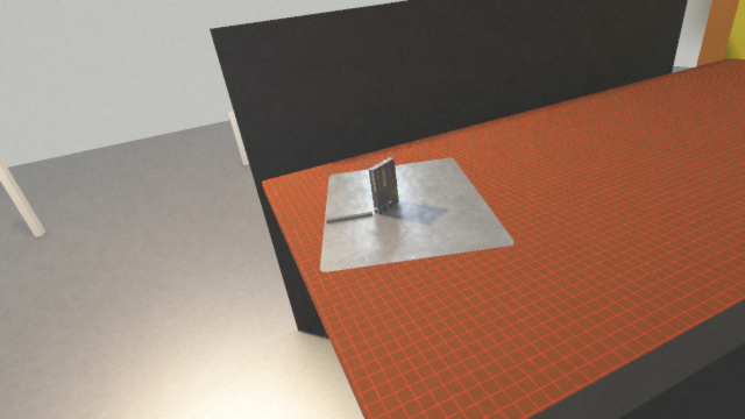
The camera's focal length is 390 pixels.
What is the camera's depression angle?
about 27 degrees

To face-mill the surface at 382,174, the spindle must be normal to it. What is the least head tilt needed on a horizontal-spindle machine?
about 1 degree

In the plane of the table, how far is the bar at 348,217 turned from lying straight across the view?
about 6 degrees

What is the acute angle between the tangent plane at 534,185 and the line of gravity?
about 90 degrees

